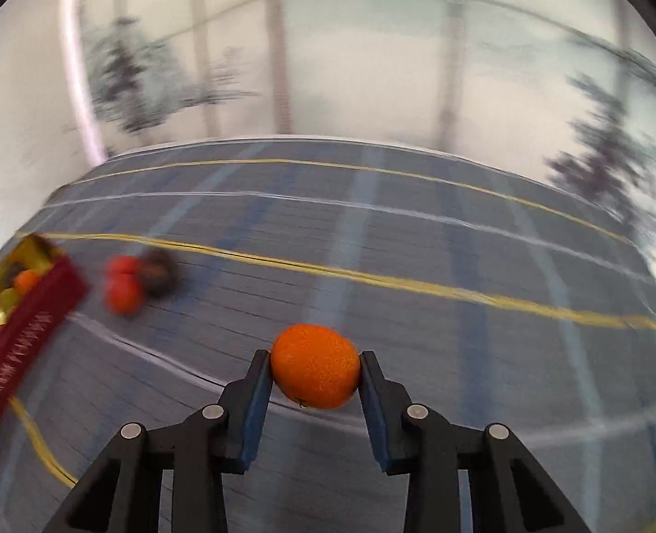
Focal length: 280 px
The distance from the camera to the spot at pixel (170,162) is 45 cm.
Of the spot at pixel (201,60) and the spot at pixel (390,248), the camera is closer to the spot at pixel (390,248).
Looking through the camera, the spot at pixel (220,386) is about 14 cm away.
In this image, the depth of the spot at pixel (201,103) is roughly 101 cm.
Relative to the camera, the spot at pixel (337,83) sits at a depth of 69 cm.
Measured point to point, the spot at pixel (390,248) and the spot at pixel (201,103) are 122 cm apart.
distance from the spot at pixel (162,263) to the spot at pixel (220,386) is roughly 11 cm
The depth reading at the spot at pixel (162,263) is 19 cm.
